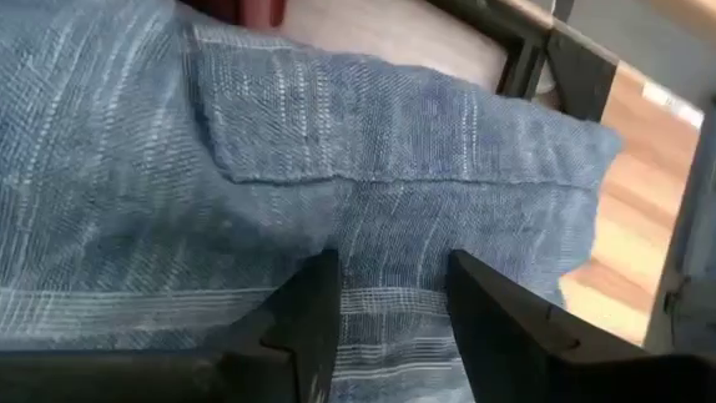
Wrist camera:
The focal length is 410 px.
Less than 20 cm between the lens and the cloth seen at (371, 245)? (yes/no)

Yes.

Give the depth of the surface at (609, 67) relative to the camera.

About 31.8 cm.

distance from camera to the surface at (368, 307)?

Roughly 10.4 cm from the viewpoint.

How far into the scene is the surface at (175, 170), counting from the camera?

8.8 cm, roughly.

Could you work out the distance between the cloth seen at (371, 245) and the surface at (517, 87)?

23.7 cm

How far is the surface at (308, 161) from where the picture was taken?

Estimated at 10.1 cm.

